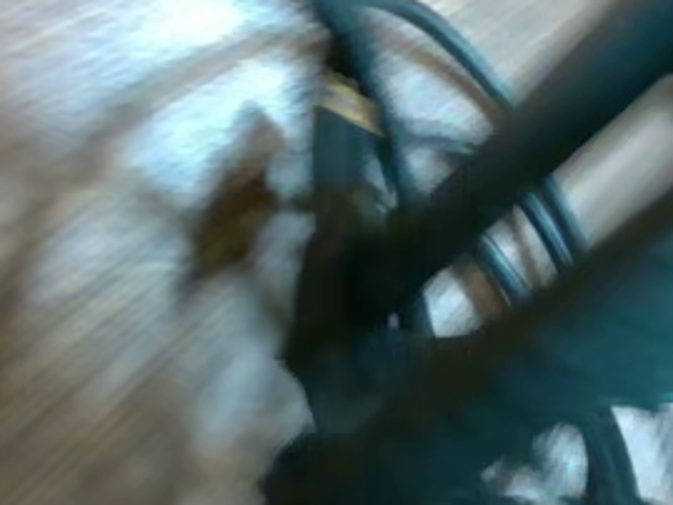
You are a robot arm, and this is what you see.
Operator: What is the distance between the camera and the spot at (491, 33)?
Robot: 239 millimetres.
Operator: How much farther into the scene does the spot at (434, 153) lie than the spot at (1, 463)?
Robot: 82 millimetres.
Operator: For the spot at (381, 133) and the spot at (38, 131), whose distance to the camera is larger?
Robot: The spot at (381, 133).
